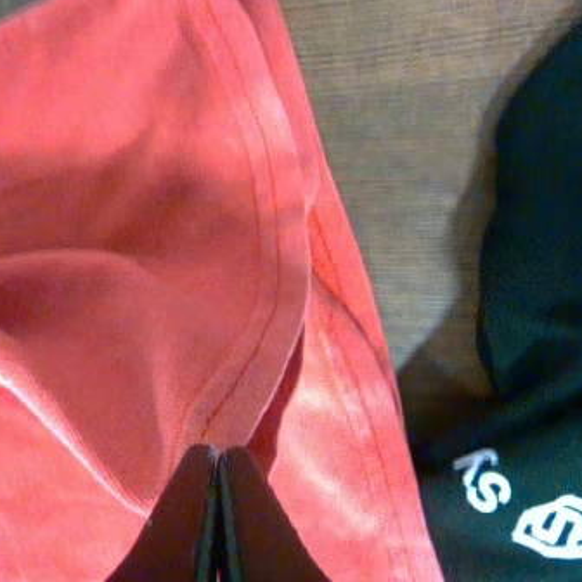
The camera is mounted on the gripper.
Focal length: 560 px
1. How far are the fingers' ends from the small white logo at (x=562, y=527)?
11.6 centimeters
